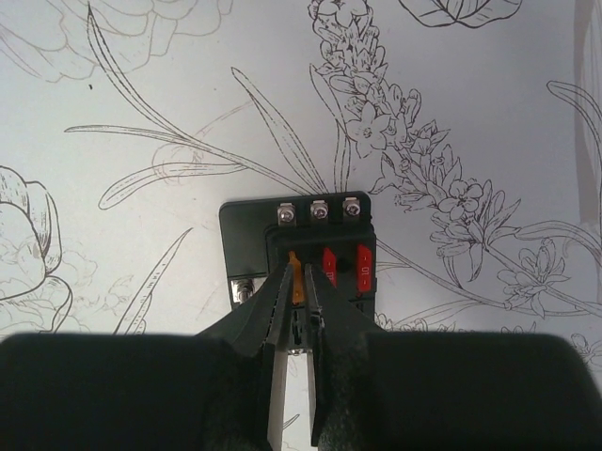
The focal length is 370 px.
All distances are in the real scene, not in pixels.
**Question:** Can you measure the spot at (480, 315) to the spot at (59, 110)?
**Answer:** 233 mm

**Question:** Is the spot at (263, 199) located more distant from the camera compared to the spot at (581, 330)?
**Answer:** No

**Question:** distance from camera to the spot at (59, 110)?
**Answer:** 147 mm

**Question:** how far away is the spot at (474, 223) from the camera in this shot
**Answer:** 193 mm

**Question:** Is the spot at (227, 112) nearer to the point the photo was taken from than the spot at (480, 315)?
**Answer:** Yes

**Question:** The spot at (56, 241) — depth?
**Answer:** 164 mm

